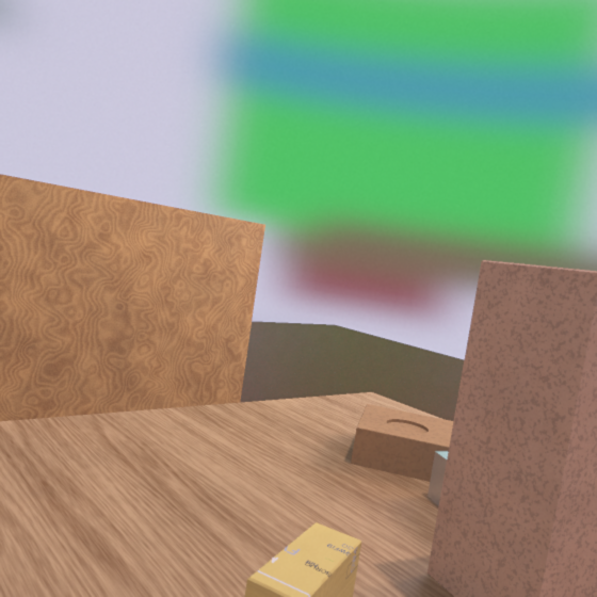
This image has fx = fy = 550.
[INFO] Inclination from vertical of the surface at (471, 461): 0°
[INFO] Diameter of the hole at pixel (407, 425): 39 millimetres
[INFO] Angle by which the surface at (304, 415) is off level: 0°
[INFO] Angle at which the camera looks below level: 4°
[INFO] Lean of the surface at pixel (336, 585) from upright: 0°
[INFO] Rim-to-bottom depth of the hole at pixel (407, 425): 3 millimetres
